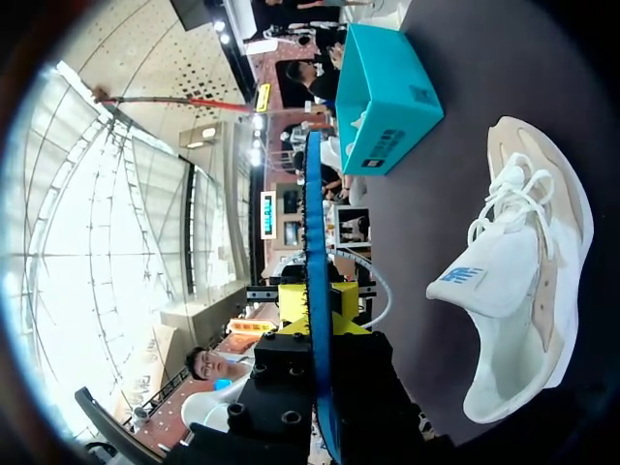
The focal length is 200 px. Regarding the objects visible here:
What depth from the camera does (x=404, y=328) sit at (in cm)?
50.6

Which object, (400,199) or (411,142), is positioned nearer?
(411,142)

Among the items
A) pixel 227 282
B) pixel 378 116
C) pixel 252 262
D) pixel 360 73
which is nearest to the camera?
pixel 378 116

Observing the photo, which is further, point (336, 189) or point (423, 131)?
point (336, 189)

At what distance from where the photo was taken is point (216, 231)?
21.186 ft

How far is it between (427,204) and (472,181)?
0.479ft

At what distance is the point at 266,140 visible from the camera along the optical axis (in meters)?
6.154

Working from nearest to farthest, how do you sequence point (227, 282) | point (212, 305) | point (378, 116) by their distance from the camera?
point (378, 116) → point (212, 305) → point (227, 282)

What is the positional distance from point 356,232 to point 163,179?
233.42 inches

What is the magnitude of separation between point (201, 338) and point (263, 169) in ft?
19.465

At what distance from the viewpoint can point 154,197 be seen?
433.0 centimetres

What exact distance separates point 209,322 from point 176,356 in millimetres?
1648

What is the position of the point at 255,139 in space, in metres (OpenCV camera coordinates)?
(-2.358, -3.400, 6.118)

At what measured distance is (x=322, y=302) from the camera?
0.074 m

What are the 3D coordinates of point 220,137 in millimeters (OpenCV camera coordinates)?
(-3370, -3290, 5421)

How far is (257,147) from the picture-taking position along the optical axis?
6298 millimetres

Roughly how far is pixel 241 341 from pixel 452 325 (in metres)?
4.922

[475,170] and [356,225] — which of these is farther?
[356,225]

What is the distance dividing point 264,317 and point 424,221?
235.68 inches

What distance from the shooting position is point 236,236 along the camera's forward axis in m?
6.856

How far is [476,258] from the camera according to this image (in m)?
0.099

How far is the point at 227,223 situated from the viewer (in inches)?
262.87

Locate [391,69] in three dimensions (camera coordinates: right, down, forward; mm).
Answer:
(125, -313, 265)
